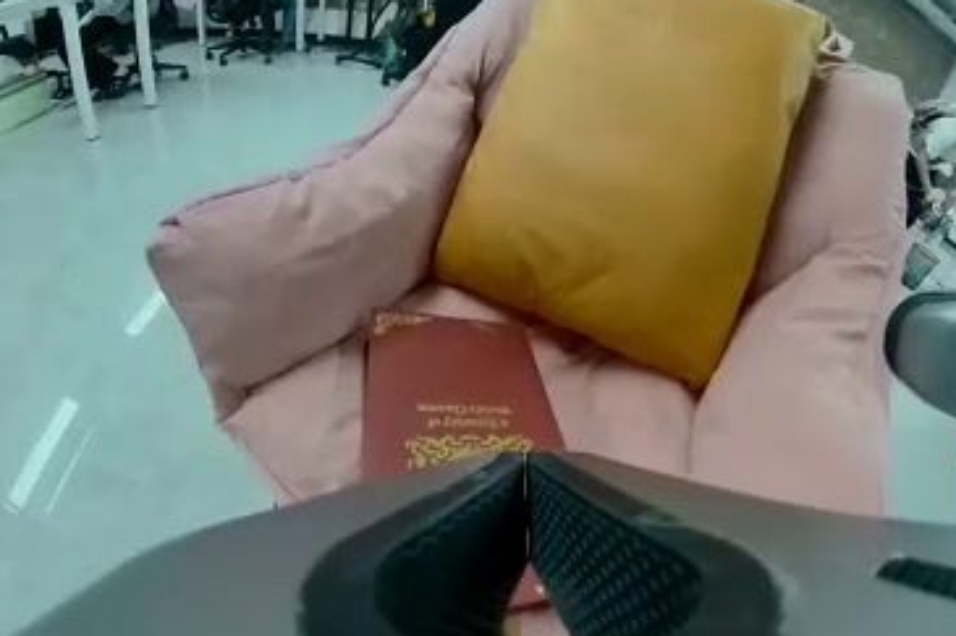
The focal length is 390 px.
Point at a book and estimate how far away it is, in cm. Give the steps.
Location: (449, 388)
Edge pixels: (365, 395), (546, 395)
Span in pixels = 546 - 365 = 181 px
True span ≈ 16.4 cm
Distance from the camera = focal length · true span / span in pixels = 390 · 16.4 / 181 = 35.3 cm
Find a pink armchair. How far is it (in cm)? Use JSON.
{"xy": [273, 270], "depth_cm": 29.1}
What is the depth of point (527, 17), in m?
0.50
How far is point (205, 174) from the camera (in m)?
1.34
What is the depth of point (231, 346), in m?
0.28
